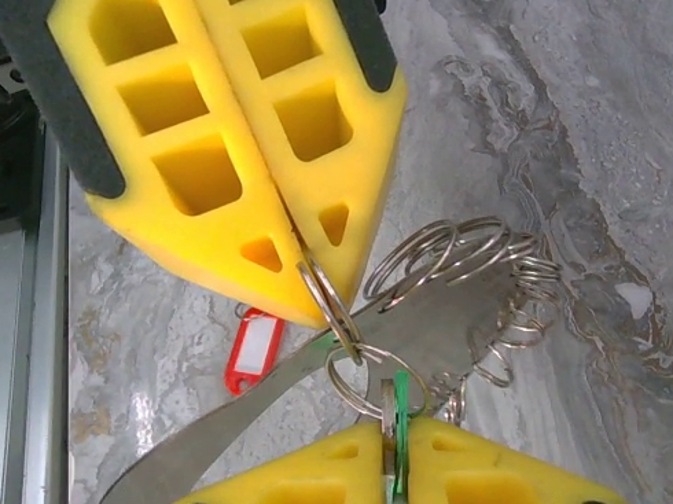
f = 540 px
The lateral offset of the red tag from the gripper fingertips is 67 mm left.
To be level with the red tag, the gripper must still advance 156 mm.
